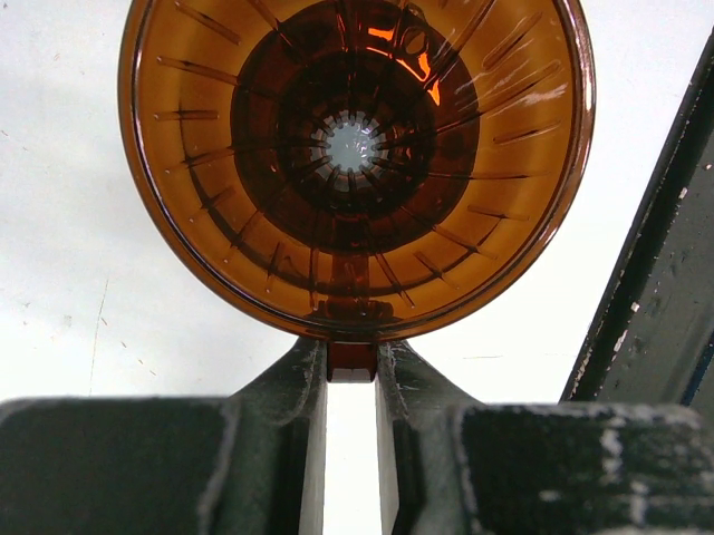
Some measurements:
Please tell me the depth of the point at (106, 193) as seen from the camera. 273mm.
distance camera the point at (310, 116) 178mm.
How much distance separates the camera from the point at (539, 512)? 30mm.
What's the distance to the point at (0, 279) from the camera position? 282mm.
